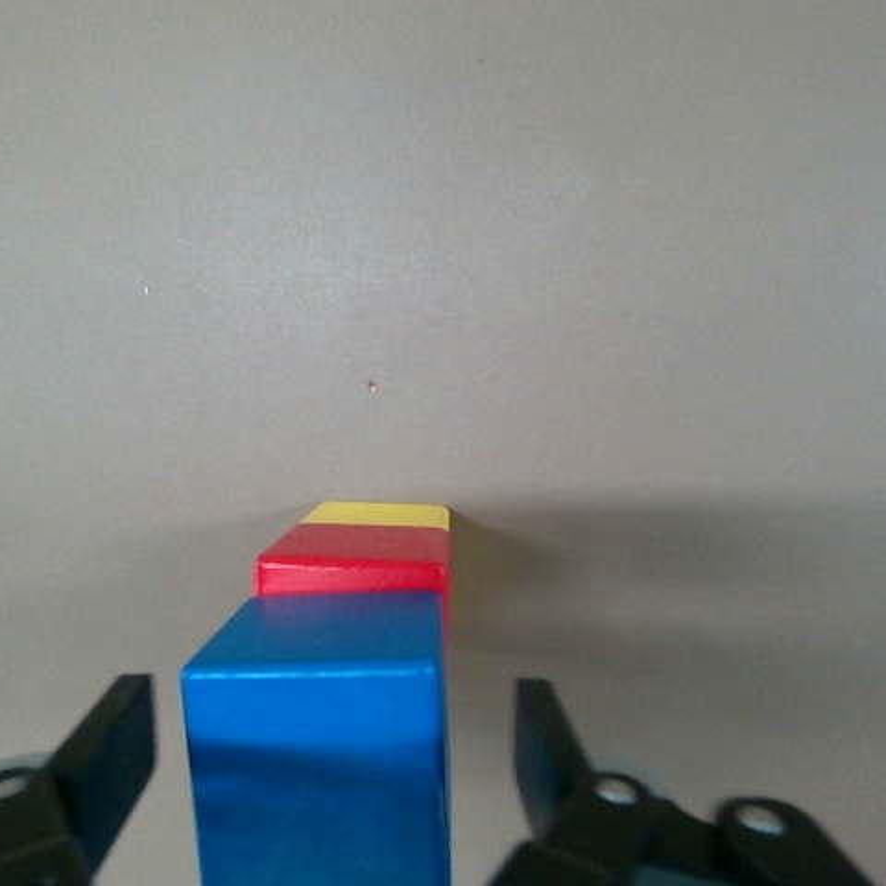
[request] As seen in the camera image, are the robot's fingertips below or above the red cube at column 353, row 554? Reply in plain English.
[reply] The robot's fingertips appear below the red cube at column 353, row 554 in the camera image.
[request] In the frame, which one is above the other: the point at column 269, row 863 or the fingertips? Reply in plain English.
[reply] The fingertips appear above the point at column 269, row 863 in the frame.
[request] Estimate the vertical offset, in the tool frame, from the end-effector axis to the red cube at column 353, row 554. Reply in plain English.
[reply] Move 0.028 metres up.
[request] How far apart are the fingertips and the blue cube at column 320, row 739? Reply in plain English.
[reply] That's about 0.032 metres.
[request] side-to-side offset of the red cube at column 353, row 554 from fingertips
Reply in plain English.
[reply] From here, 0.002 metres right.
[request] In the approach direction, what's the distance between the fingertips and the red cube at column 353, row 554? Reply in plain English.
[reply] 0.028 metres ahead.
